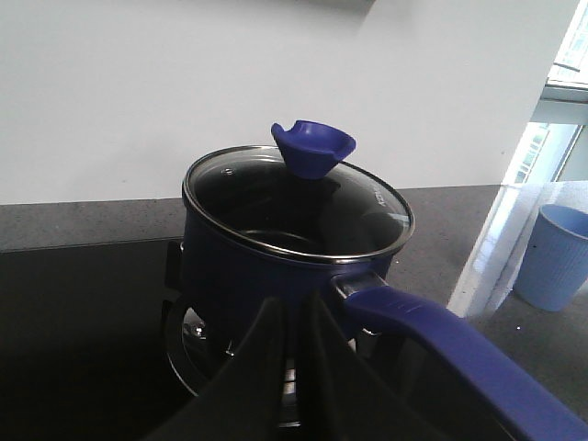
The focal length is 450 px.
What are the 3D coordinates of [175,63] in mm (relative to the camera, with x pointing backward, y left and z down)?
(-509, 134, -153)

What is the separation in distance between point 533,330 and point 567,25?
1.768 feet

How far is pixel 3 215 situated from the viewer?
474mm

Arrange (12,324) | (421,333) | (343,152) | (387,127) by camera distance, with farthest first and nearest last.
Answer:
(387,127), (12,324), (343,152), (421,333)

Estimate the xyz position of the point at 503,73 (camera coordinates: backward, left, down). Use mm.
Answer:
(-732, -336, -205)

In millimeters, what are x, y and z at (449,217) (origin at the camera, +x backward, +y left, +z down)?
(-668, -229, 25)

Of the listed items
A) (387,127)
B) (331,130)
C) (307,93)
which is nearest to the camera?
(331,130)

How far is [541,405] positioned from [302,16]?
486 millimetres

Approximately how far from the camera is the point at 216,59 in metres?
0.528

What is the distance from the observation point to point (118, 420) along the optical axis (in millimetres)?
306

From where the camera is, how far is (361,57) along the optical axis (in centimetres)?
60.9

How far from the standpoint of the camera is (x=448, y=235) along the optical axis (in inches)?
24.54

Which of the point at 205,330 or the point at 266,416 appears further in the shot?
the point at 205,330

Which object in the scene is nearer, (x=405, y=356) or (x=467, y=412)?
(x=467, y=412)

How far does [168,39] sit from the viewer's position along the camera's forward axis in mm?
494

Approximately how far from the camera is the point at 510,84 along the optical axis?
0.753 meters

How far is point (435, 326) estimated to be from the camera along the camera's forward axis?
0.717 ft

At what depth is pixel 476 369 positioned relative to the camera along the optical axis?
7.74 inches

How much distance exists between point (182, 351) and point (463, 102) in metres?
0.587

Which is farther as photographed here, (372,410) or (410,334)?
(410,334)

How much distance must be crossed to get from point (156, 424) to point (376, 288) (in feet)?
0.587

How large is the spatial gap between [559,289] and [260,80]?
424mm

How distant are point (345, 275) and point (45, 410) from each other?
0.220 metres
